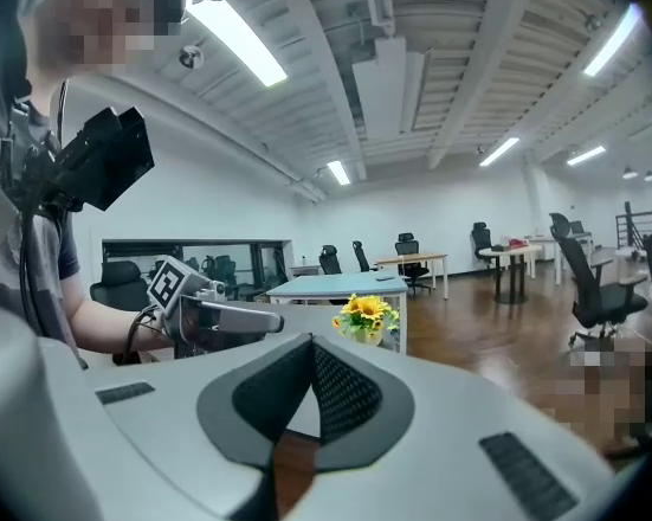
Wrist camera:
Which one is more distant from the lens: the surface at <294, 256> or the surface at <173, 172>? surface at <294, 256>
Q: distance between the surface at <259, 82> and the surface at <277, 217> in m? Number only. 2.53
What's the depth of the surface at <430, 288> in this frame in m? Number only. 3.24
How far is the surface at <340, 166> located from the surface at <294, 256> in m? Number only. 2.33
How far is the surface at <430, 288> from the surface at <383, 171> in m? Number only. 2.92
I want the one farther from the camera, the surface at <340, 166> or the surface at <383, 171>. surface at <383, 171>
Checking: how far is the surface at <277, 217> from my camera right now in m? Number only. 3.58
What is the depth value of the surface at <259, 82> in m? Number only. 1.27
